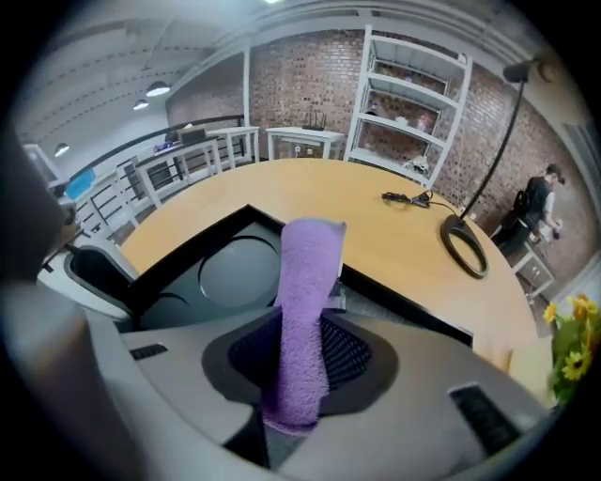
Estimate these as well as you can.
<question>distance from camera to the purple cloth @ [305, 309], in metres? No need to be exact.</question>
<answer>0.09</answer>
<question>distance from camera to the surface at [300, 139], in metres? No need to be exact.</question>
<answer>1.42</answer>
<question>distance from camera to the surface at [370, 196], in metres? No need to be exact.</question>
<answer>0.31</answer>
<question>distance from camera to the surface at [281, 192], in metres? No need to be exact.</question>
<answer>0.29</answer>
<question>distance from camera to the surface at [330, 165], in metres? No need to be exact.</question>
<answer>0.45</answer>
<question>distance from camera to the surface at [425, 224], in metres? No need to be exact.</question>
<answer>0.25</answer>
